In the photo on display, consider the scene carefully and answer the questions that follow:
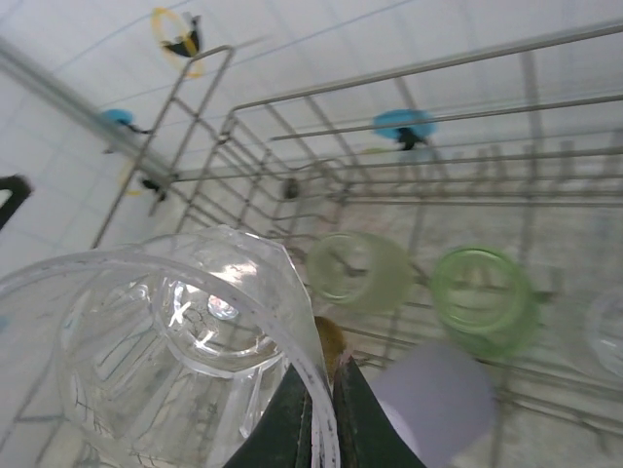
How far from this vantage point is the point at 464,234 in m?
0.425

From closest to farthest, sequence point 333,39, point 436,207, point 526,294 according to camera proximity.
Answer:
point 526,294, point 333,39, point 436,207

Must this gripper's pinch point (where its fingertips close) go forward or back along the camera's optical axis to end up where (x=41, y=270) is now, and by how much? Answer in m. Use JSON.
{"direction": "back", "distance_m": 0.021}

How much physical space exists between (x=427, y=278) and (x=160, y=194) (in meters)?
0.667

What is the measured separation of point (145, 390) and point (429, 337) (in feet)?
1.041

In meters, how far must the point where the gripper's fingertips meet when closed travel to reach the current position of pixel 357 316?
0.361

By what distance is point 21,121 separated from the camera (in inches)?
25.55

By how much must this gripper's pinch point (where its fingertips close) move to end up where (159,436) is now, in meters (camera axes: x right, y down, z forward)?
(-0.056, 0.035, 0.036)

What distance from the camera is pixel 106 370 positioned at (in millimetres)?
128

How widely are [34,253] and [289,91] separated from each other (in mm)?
542

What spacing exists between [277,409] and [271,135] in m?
0.596

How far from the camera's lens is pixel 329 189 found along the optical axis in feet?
1.853

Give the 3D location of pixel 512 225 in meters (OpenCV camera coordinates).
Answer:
(0.208, -0.009, 0.400)

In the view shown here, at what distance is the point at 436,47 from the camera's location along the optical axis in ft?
1.276

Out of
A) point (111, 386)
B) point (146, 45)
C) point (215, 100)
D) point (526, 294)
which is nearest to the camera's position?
point (111, 386)

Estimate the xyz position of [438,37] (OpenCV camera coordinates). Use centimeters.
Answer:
(12.3, -19.7, 37.8)

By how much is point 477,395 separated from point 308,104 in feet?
1.351

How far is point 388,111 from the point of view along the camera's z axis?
19.49 inches

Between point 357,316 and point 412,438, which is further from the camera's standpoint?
point 357,316

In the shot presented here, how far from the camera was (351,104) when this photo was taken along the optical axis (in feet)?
1.654

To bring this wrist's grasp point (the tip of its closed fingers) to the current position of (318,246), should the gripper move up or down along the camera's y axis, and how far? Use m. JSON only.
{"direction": "up", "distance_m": 0.025}

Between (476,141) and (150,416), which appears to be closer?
(150,416)

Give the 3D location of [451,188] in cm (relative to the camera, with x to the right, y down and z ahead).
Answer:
(16.5, -5.5, 46.0)

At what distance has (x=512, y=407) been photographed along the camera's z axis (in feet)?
1.079

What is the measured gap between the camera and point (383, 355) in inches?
15.95

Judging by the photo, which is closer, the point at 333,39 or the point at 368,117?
the point at 333,39

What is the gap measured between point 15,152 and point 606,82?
2.761ft
